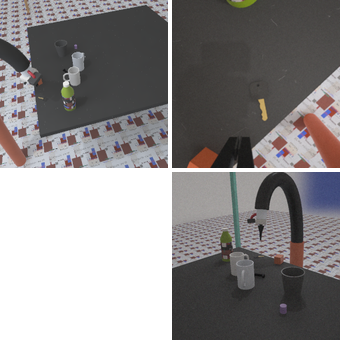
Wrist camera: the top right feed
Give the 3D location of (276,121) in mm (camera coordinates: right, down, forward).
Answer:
(31, 56, 186)

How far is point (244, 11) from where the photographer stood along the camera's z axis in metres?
0.188

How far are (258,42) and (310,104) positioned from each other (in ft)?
2.415

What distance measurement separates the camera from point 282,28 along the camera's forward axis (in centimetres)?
17.8

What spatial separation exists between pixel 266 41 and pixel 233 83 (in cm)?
8.0

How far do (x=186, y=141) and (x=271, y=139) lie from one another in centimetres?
74.6

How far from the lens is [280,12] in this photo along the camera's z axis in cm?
17.8

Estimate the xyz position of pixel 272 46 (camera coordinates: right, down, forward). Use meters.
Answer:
(0.024, -0.054, 0.182)

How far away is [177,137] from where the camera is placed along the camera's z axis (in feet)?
0.734

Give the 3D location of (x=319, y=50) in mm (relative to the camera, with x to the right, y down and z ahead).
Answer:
(87, -45, 170)

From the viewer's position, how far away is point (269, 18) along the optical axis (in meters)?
0.181

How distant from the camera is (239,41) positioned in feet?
0.630

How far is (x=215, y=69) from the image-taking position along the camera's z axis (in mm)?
202

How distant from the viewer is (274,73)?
0.184 metres

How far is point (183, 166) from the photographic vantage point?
0.224 m
